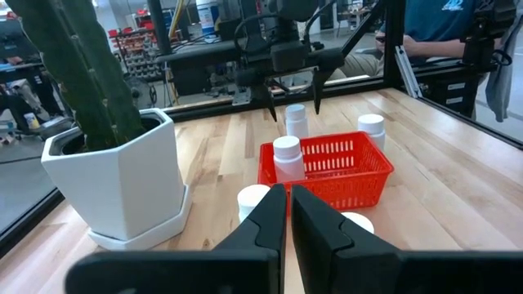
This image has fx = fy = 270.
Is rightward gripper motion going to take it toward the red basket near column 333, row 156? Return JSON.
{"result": true}
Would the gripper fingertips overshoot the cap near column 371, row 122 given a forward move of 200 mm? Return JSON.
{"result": false}
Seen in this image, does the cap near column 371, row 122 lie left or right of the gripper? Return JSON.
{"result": "right"}
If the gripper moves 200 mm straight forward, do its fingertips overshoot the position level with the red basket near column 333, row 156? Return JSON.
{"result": false}
